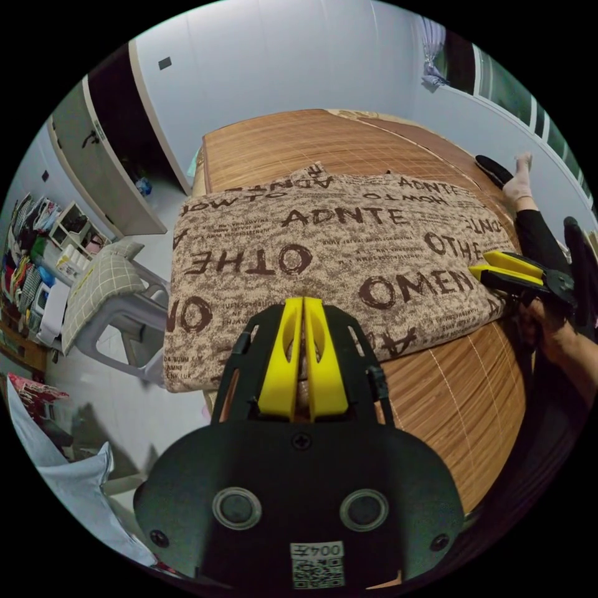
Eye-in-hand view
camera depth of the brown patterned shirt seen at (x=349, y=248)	0.219 m
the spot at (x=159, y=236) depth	1.279 m
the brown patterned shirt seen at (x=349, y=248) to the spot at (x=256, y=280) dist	0.125 m
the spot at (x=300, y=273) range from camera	0.207 m
